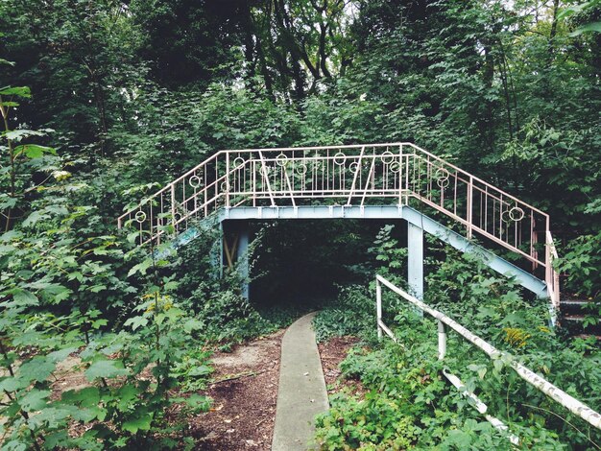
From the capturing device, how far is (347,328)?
6797 millimetres

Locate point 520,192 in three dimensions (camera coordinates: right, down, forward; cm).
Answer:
(434, -65, 753)

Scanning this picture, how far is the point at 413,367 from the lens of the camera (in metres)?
3.73

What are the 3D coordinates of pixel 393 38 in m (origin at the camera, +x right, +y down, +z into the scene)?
(3.03, -6.11, 12.50)

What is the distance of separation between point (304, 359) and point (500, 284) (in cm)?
279

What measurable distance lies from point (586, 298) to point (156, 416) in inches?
239

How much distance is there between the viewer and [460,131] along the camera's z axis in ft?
29.6

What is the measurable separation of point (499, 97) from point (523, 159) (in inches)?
61.8

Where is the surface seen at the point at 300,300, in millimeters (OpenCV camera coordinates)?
(-13, 1999, 10133)

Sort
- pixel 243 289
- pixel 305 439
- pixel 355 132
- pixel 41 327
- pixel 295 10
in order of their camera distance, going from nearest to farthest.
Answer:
pixel 305 439 → pixel 41 327 → pixel 243 289 → pixel 355 132 → pixel 295 10

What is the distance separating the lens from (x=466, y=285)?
563 centimetres

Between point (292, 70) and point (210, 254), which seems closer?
point (210, 254)

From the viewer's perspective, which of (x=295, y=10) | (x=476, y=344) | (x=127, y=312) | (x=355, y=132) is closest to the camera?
(x=476, y=344)

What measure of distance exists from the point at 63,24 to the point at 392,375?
458 inches

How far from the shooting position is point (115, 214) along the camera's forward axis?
7.62 meters

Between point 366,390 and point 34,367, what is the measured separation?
325 centimetres

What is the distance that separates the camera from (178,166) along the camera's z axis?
9594 millimetres

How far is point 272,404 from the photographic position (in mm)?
4152

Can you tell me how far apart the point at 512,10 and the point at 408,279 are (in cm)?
569

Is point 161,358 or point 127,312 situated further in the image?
point 127,312

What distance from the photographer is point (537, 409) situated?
2.50 meters

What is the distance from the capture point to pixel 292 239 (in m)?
10.6
